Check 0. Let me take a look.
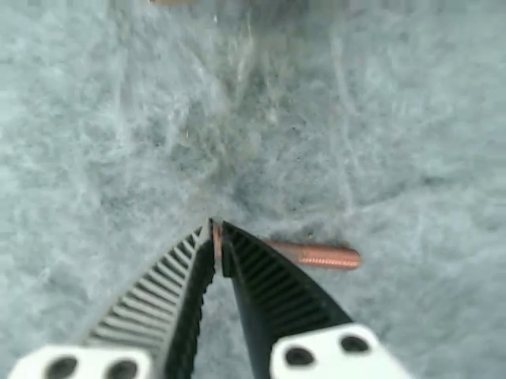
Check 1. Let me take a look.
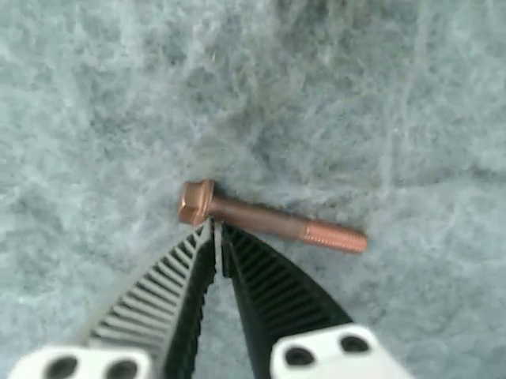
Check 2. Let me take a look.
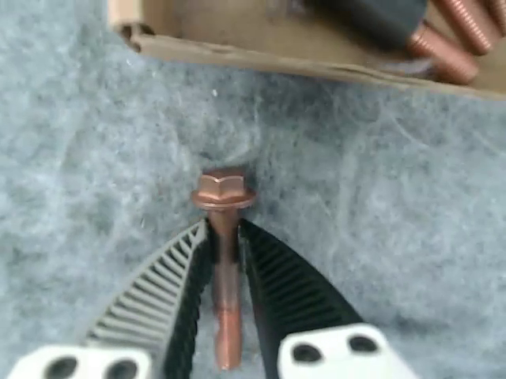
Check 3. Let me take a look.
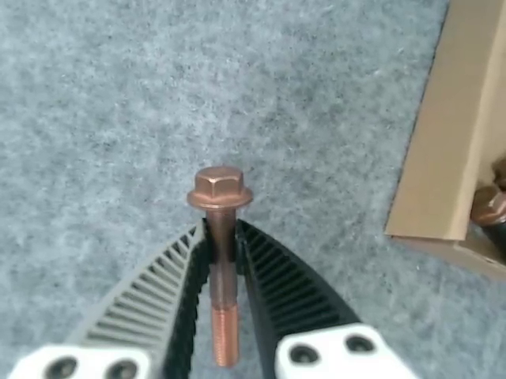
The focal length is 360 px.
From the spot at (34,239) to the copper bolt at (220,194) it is 8.0 cm.
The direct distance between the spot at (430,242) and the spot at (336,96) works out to 7.4 cm.
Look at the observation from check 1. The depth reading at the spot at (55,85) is 11.6 cm.
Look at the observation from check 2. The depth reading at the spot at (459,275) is 13.8 cm.
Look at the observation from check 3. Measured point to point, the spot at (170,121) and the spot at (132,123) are 1.6 cm apart.
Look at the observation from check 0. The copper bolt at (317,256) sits 15.2 cm from the camera.
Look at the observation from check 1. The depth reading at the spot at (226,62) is 11.5 cm.
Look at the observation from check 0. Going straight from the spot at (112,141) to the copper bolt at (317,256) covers 9.6 cm.
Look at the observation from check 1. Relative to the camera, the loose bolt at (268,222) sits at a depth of 13.2 cm.
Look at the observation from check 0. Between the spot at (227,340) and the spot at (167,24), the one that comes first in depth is the spot at (167,24).
